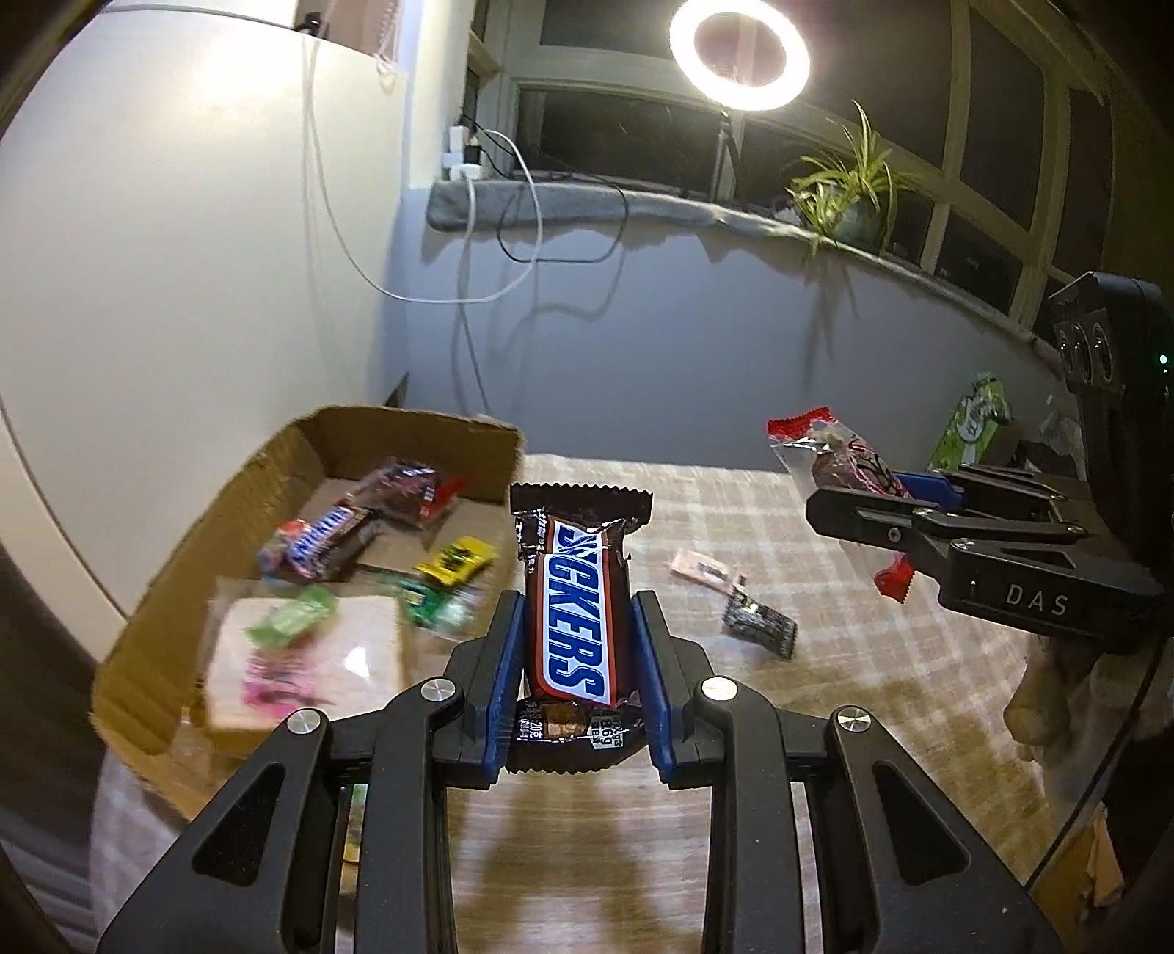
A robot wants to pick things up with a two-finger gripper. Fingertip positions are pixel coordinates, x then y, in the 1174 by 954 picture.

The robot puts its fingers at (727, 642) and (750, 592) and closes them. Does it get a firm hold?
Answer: Yes

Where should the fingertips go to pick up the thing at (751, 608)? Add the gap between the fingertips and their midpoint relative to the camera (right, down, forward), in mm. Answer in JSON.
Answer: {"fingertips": [[744, 653], [762, 594]], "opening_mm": 49, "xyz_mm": [106, 82, 251]}

